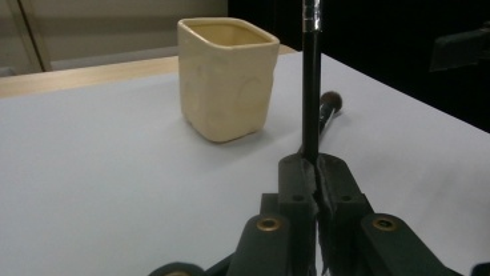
The real width of the beige square cup is roughly 4 inches.
From one end to the other, the beige square cup is roughly 5 inches.
